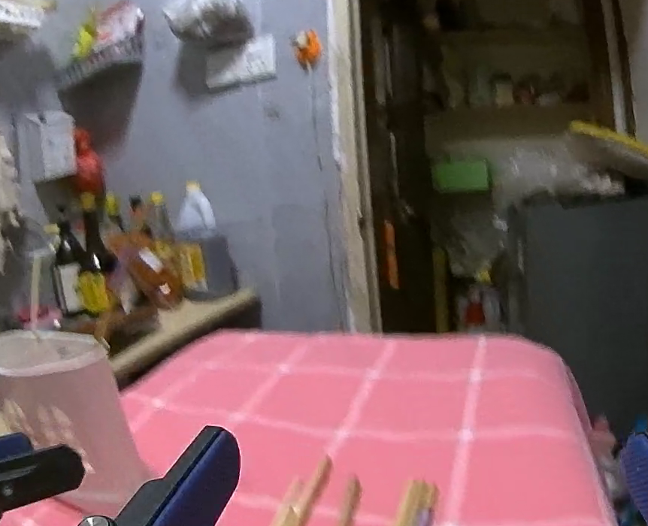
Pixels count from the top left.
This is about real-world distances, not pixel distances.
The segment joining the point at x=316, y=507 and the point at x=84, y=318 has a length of 0.9 m.
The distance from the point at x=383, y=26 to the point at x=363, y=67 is 0.8 m.
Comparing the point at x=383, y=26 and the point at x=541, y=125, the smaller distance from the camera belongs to the point at x=383, y=26.
